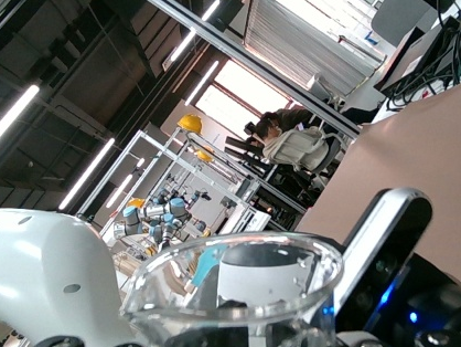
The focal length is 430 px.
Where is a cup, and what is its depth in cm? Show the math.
Position in the image: (231, 313)
Edges: (131, 323), (333, 323)
Span in pixels = 333 − 131 = 202 px
True span ≈ 5.3 cm
Depth = focal length × true span ÷ span in pixels = 430 × 5.3 ÷ 202 = 11.3 cm
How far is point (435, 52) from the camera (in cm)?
104.6
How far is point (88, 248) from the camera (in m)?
0.395
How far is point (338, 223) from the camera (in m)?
1.006
